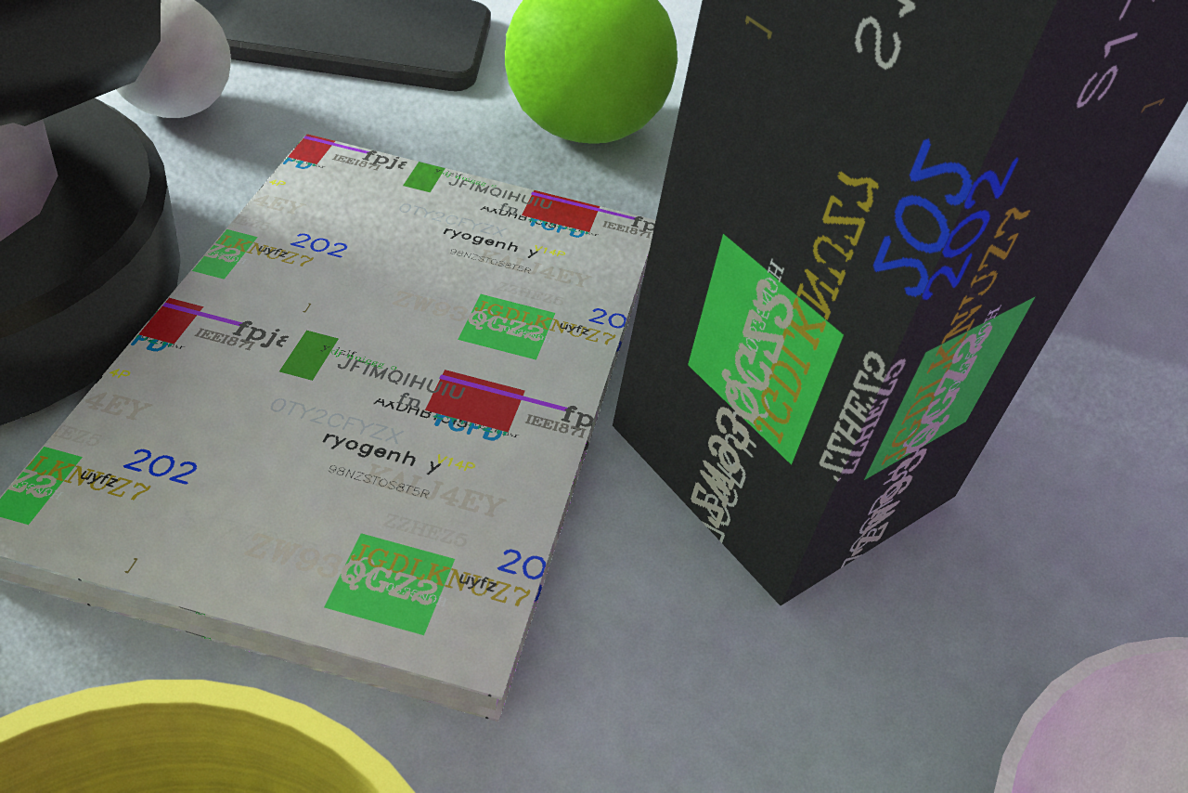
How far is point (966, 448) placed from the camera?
0.910 feet

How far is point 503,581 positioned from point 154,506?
3.34 inches

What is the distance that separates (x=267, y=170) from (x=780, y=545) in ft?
0.741

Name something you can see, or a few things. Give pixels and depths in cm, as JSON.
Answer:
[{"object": "ball", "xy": [182, 63], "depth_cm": 35.7}]

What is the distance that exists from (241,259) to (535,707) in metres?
0.164

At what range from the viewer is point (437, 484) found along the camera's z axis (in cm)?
26.7

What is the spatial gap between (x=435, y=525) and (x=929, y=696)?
127 millimetres

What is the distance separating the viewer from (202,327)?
0.968 ft

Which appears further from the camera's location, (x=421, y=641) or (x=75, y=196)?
(x=75, y=196)

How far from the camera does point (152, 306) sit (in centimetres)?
29.9

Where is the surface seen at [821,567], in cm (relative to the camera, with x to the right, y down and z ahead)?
(5.8, 4.3, 26.7)

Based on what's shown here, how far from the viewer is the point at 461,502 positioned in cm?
26.4

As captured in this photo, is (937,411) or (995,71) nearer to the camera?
(995,71)

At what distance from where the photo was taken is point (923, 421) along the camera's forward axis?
9.50 inches

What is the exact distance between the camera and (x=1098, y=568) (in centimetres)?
29.1

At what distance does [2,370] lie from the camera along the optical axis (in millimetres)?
261

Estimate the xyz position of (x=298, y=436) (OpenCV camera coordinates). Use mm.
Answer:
(-76, 10, 272)

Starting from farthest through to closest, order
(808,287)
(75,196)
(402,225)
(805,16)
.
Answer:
(402,225) → (75,196) → (808,287) → (805,16)
